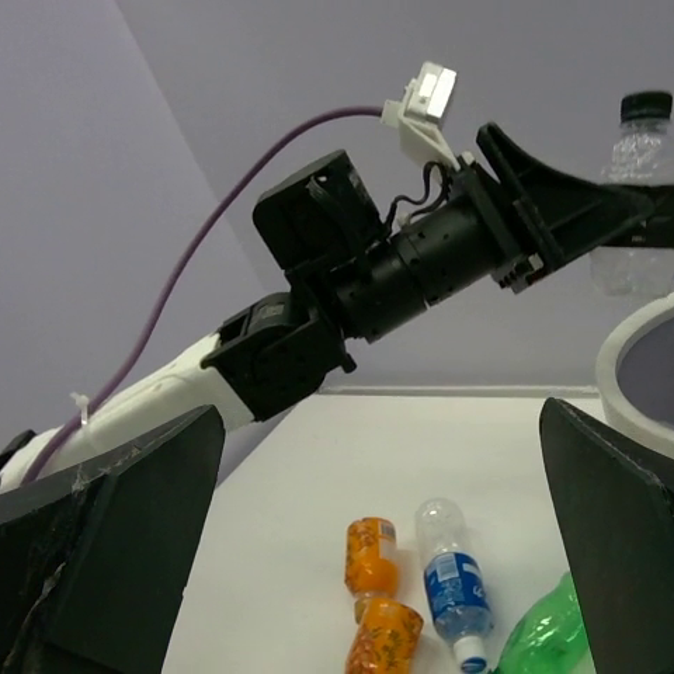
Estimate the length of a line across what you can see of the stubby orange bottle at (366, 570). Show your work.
Real span ≈ 6.1 cm
Edges: (346, 570), (398, 570)
Span in pixels = 398 − 346 = 52 px
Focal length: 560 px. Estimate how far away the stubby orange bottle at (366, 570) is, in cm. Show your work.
Distance = focal length × real span / span in pixels = 560 × 6.1 / 52 = 65.7 cm
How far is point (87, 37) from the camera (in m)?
0.870
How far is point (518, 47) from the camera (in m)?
0.676
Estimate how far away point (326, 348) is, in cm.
34.4
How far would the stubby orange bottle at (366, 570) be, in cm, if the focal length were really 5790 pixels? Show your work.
Distance = focal length × real span / span in pixels = 5790 × 6.1 / 52 = 679.2 cm
